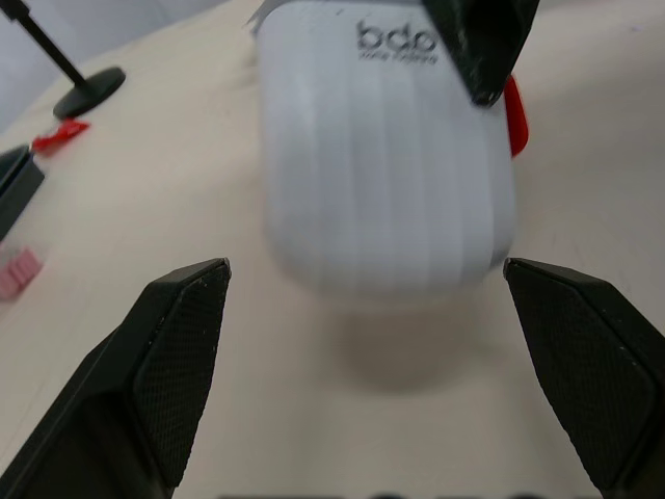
camera distance difference the surface at column 353, row 260 vs the surface at column 161, row 289 (m) = 0.020
deeper object, the surface at column 17, row 321 vs the surface at column 353, row 186 = surface at column 17, row 321
depth reading for the surface at column 514, row 292 (m) = 0.101
